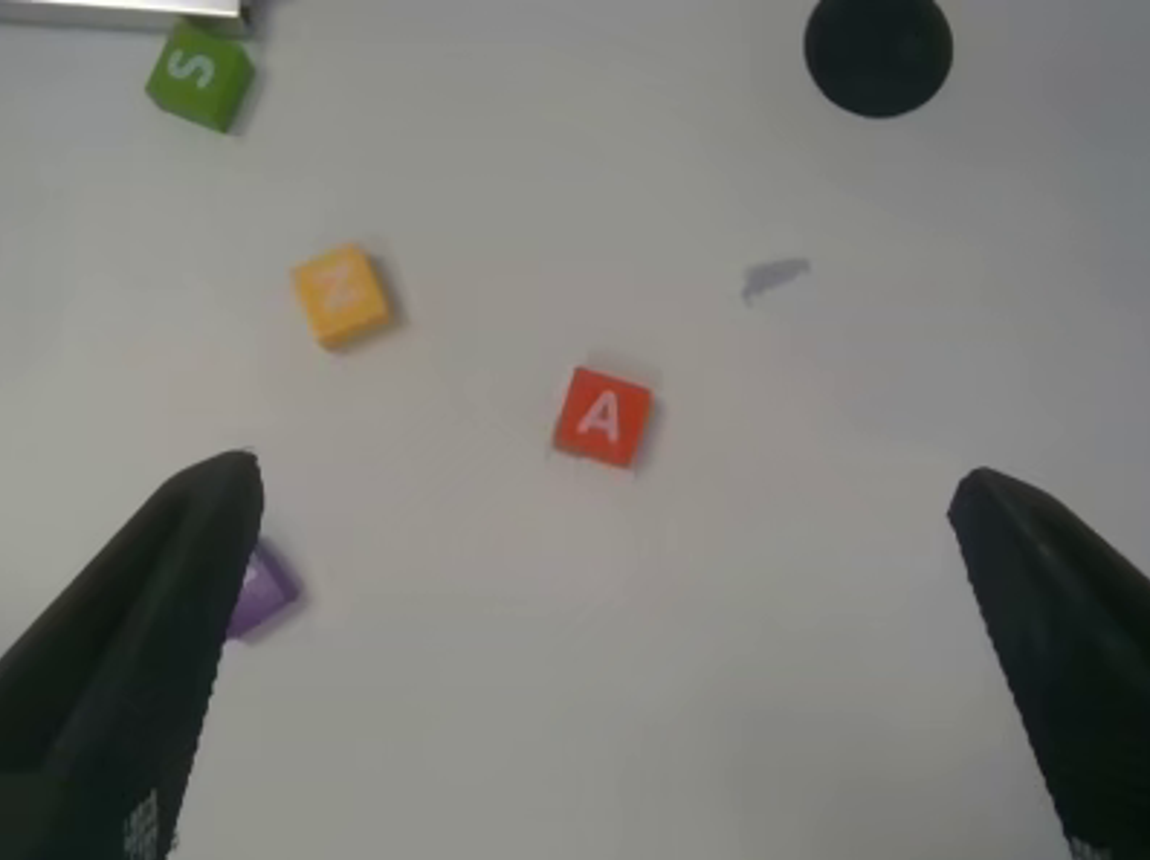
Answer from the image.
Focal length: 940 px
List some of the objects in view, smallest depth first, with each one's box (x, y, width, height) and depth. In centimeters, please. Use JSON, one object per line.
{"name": "purple cube", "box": [229, 541, 69, 99], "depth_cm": 34.3}
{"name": "red letter cube", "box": [553, 368, 99, 98], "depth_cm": 34.7}
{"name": "yellow letter cube", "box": [293, 243, 98, 104], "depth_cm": 34.9}
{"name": "green letter cube", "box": [148, 20, 107, 113], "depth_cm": 35.3}

